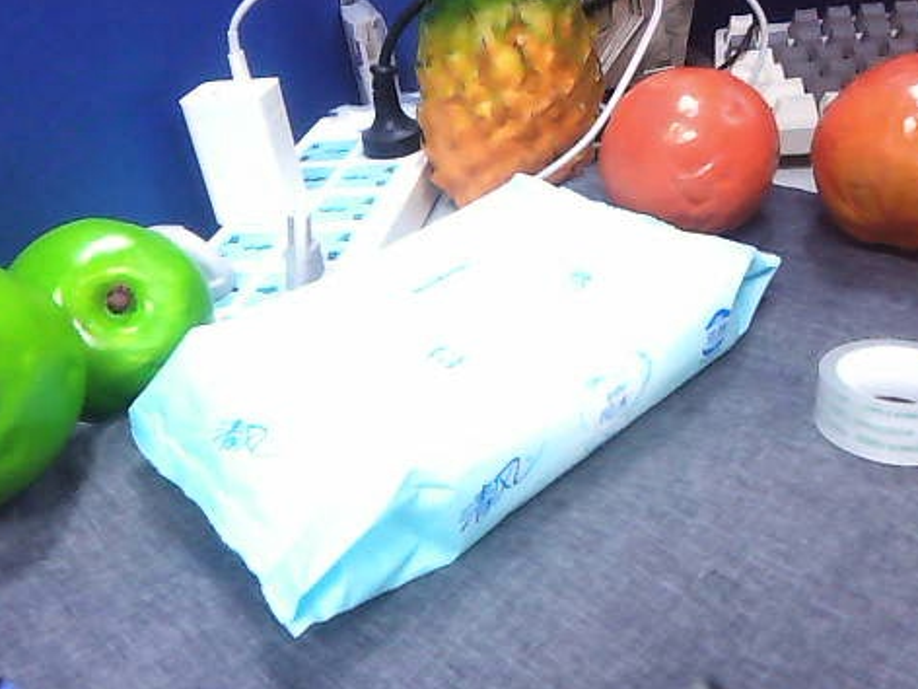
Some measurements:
Q: What is the longest dimension of the tissue pack?
A: ~21.3 centimeters
Q: Taking depth into account, what's the distance between the tissue pack at (446, 386) and the grey mat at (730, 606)?
A: ~10.0 centimeters
Q: Find the distance between the grey mat and the camera.
A: ~23.8 centimeters
